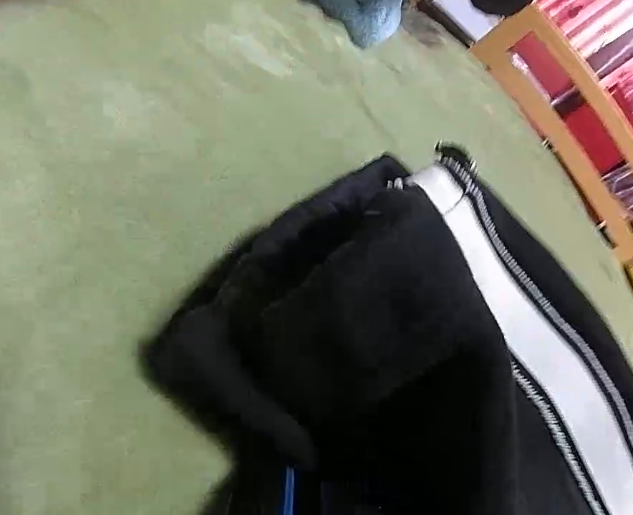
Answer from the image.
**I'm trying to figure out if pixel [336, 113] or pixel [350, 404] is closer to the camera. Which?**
pixel [350, 404]

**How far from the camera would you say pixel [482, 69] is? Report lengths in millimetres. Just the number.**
939

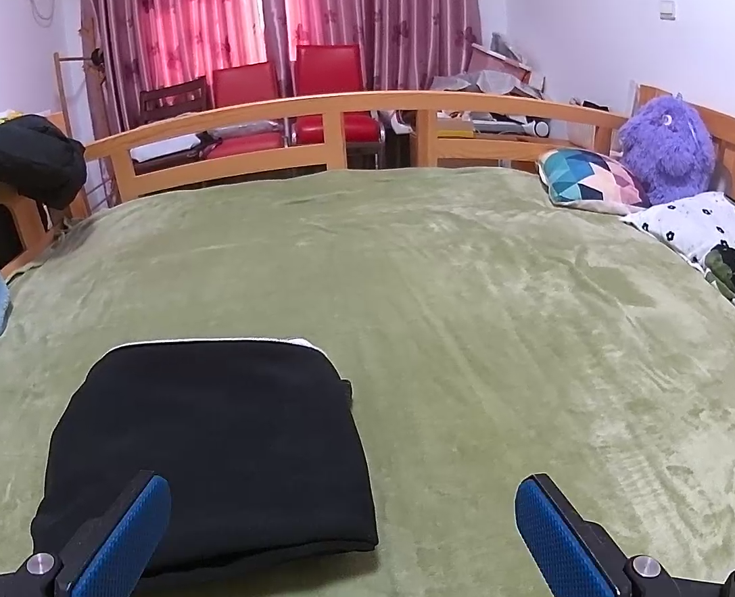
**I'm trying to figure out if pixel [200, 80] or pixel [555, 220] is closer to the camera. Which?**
pixel [555, 220]

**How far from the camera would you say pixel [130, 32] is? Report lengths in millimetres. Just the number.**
1855

